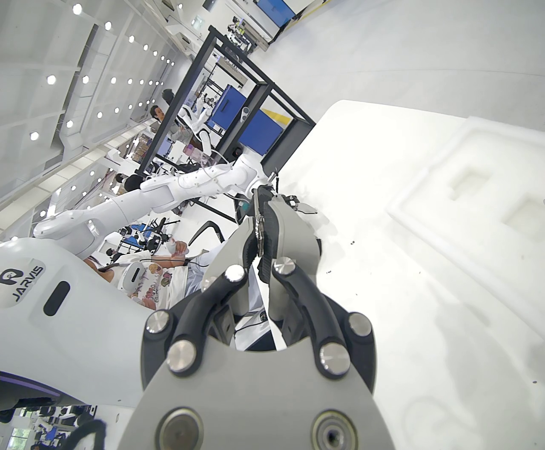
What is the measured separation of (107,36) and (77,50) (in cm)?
72.6

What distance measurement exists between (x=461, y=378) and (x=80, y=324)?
1.948ft

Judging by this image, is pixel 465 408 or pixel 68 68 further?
pixel 68 68

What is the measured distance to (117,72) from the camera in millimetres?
4347

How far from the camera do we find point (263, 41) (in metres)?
4.56

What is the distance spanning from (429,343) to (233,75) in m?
4.62

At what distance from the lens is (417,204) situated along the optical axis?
0.32 meters

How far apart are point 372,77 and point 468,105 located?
2.878 ft

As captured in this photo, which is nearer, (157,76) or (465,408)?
(465,408)

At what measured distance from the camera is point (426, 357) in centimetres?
26.0

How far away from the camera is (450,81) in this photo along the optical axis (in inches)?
39.97

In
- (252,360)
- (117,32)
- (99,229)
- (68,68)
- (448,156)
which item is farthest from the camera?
(117,32)

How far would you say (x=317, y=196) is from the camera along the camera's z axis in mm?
579

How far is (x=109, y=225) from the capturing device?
52.3cm

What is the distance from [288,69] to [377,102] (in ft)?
8.37

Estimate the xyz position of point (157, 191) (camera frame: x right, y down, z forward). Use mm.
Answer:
(-320, -75, 591)

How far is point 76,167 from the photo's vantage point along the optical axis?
14.315 feet

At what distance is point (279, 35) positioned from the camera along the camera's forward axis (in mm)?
4675

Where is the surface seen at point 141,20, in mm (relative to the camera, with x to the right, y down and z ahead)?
(-2781, -4402, 4152)

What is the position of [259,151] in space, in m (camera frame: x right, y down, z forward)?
(-0.080, -0.723, 2.223)

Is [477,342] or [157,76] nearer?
[477,342]

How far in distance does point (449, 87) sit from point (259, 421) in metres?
1.59

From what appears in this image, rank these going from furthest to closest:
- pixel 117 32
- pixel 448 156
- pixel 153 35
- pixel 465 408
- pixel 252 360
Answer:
pixel 153 35
pixel 117 32
pixel 448 156
pixel 465 408
pixel 252 360
